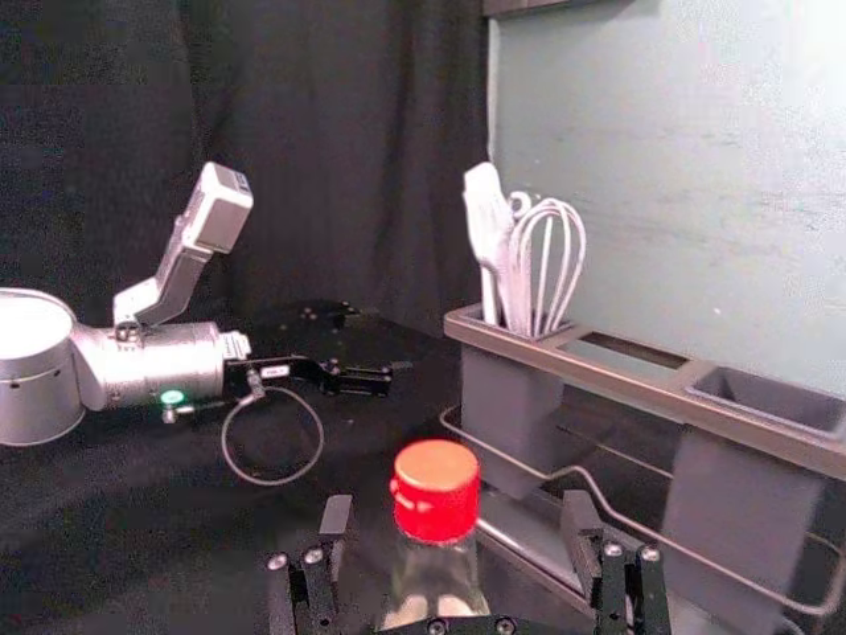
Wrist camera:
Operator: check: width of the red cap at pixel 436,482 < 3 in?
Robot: yes
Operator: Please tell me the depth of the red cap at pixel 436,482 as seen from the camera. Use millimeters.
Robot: 168 mm
